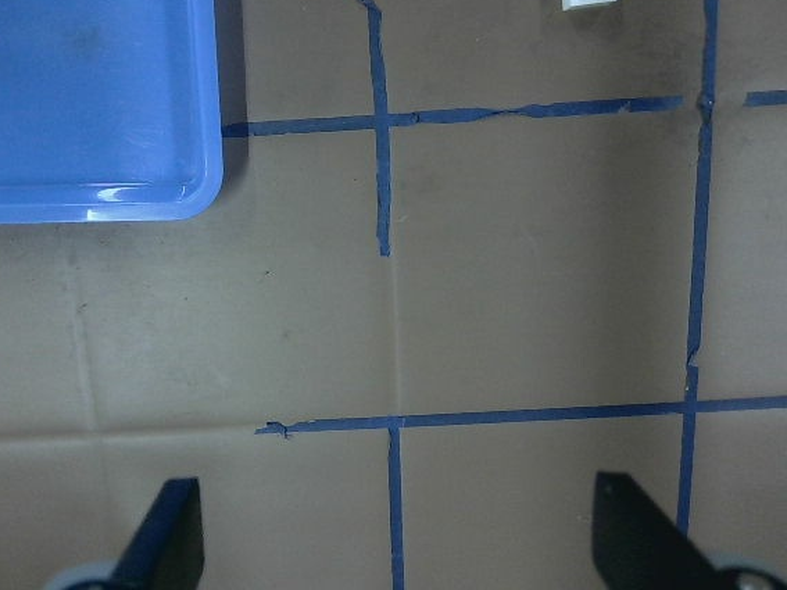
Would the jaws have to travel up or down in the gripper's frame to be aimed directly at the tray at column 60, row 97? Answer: up
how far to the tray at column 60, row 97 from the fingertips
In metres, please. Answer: approximately 0.425 m
